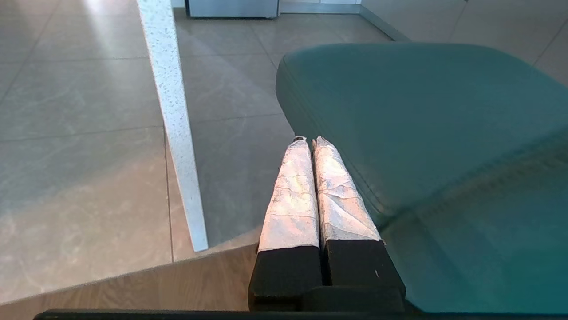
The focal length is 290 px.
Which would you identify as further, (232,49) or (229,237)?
(232,49)

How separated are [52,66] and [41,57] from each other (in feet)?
0.38

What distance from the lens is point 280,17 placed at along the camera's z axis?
7.163ft

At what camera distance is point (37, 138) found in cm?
104.4

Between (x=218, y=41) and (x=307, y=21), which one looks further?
(x=307, y=21)

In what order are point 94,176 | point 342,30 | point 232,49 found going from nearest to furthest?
point 94,176 < point 232,49 < point 342,30

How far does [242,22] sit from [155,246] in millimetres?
1736

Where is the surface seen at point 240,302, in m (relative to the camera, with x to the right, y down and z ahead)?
(-0.116, 0.352, 0.740)

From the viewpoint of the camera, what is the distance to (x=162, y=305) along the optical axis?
0.71 m

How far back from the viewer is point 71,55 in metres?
1.47

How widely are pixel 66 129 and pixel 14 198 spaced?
0.34m

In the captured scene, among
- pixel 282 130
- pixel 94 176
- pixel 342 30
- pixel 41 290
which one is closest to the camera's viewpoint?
pixel 41 290

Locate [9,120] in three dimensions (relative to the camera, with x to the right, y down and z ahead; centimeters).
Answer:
(-105.7, -17.3, 108.4)

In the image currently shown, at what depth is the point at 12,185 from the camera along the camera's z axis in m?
0.89

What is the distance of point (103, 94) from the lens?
1277 millimetres

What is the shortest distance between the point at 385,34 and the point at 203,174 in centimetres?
190.2

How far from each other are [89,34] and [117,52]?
0.933ft

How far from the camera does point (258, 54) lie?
5.611ft

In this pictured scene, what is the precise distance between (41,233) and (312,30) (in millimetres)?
1968

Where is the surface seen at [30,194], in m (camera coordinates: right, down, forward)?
(-0.786, 0.090, 0.874)

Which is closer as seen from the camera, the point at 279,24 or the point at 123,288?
the point at 123,288

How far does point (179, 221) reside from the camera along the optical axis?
888 millimetres

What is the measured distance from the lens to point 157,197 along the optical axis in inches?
36.95
